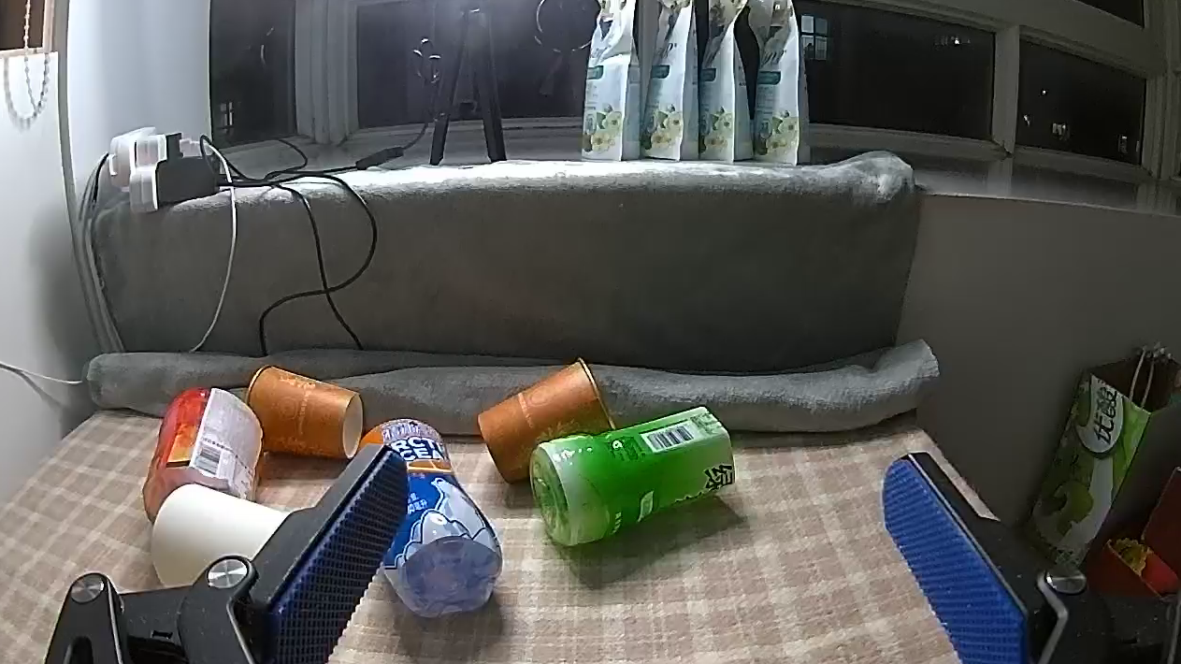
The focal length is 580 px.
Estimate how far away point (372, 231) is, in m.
0.420
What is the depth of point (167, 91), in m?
0.540
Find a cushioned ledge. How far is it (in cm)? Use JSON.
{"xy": [666, 267], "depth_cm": 44.5}
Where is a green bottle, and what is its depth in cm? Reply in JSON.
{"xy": [598, 485], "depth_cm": 29.9}
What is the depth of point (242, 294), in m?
0.428
